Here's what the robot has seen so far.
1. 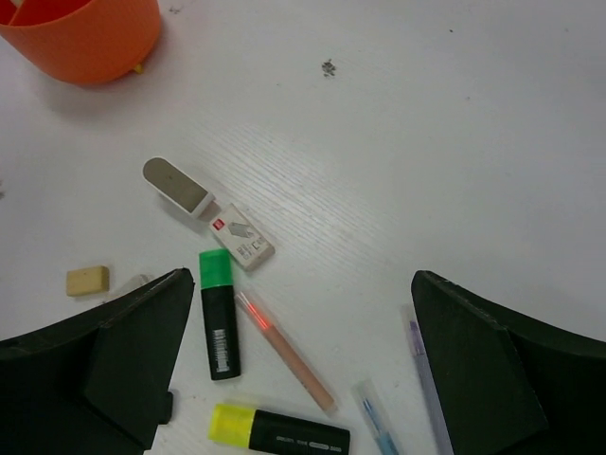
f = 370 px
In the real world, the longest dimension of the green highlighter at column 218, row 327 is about 10.3 cm.
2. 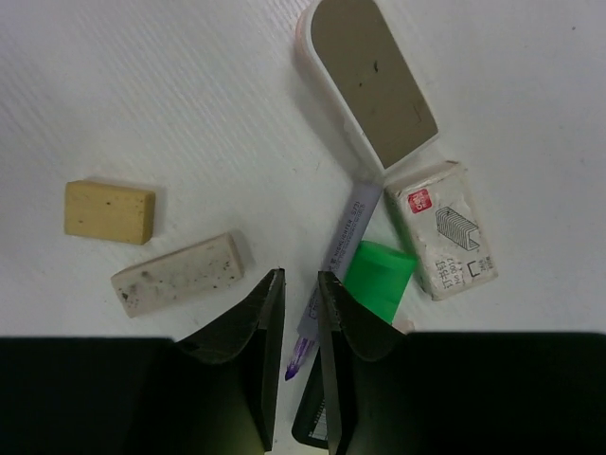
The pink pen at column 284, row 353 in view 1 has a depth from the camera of 29.6 cm.
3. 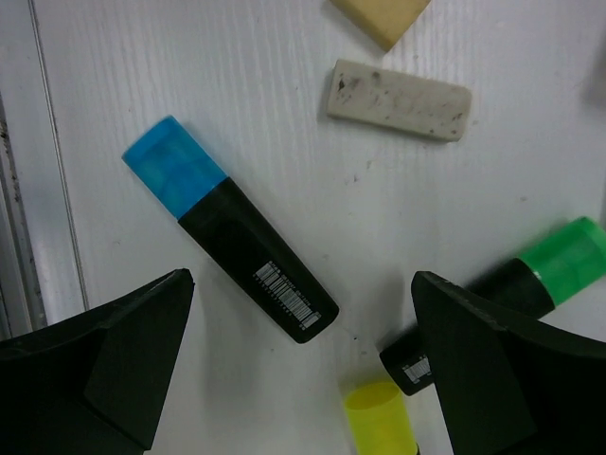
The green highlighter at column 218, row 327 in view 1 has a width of 2.5 cm.
